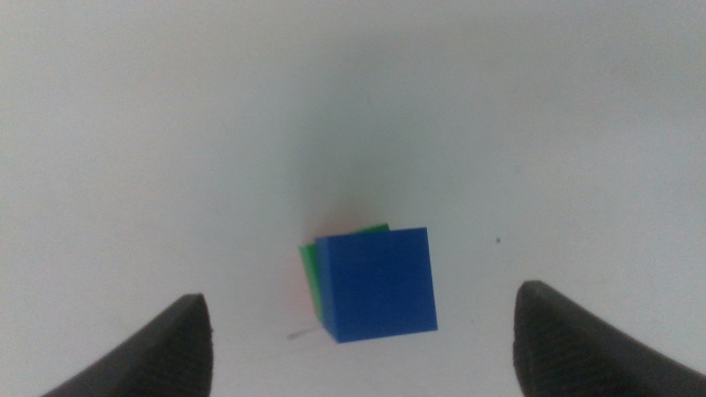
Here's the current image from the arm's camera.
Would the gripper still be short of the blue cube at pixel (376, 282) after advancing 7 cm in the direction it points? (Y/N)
Y
